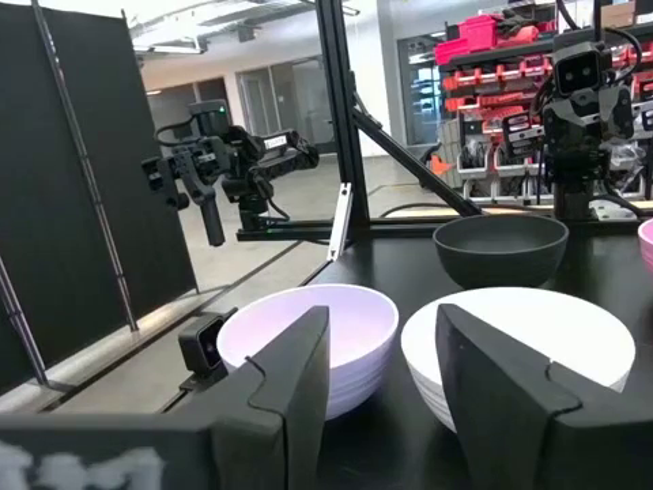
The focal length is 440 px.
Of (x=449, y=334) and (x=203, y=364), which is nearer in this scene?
(x=449, y=334)

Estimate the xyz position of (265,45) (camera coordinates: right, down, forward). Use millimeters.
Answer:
(-636, -2105, 4628)

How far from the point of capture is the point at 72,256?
7.176 feet

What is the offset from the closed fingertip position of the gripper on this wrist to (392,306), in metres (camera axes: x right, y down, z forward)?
(0.042, 0.033, 0.258)

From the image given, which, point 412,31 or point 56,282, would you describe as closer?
point 56,282

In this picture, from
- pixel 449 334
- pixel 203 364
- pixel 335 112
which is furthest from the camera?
pixel 335 112

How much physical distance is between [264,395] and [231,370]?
0.288 meters

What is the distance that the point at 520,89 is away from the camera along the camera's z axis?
2295 millimetres

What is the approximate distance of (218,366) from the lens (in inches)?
18.54

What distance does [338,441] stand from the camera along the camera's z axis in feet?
1.117

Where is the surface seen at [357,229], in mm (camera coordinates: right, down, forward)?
(59, -30, 838)

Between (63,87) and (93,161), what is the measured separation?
36.8 cm

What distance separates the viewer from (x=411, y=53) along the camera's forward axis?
456.9 cm

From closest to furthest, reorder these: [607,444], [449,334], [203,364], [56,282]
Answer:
[607,444] → [449,334] → [203,364] → [56,282]

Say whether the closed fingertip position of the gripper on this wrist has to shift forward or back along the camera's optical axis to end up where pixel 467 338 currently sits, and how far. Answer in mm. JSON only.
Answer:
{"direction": "back", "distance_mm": 26}

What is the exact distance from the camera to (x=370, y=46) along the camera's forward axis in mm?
4618

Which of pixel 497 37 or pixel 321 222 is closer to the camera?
pixel 321 222

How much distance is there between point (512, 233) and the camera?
0.582 metres

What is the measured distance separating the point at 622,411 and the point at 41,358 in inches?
96.74

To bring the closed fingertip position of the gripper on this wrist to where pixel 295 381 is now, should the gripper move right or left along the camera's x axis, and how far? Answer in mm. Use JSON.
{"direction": "left", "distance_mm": 18}

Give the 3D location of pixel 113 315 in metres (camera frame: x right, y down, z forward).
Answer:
(-1.142, 0.377, 2.367)

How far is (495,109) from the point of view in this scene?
2350mm

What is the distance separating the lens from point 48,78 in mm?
2124

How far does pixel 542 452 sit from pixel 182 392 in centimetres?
43.1

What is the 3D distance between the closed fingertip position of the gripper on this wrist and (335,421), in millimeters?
285

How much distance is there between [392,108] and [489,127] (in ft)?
8.298

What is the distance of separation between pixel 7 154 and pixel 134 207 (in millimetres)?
649
